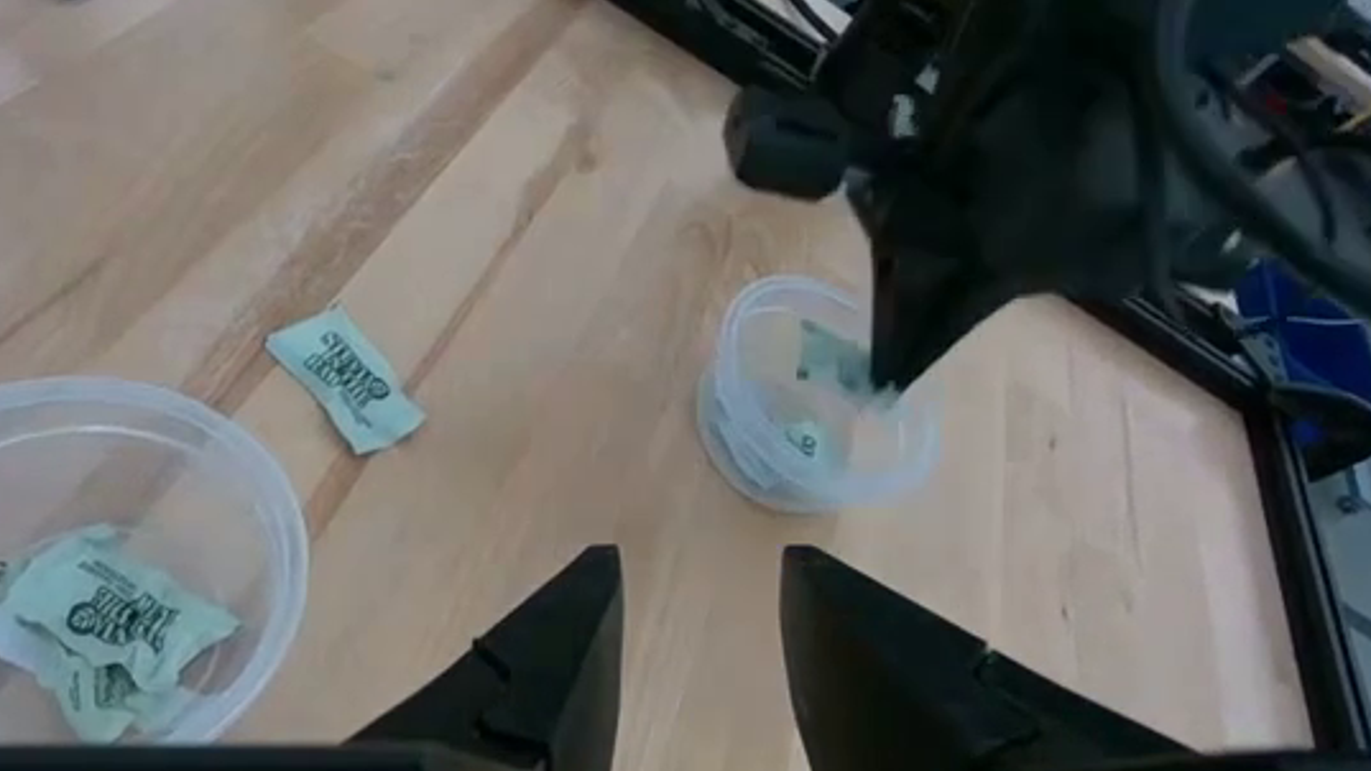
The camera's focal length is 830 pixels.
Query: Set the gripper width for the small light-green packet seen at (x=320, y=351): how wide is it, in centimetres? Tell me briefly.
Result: Best guess: 2.9 cm.
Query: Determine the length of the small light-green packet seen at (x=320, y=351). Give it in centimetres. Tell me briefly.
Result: 5.9 cm or so.
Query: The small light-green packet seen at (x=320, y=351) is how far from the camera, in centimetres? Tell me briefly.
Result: Estimated at 30.8 cm.
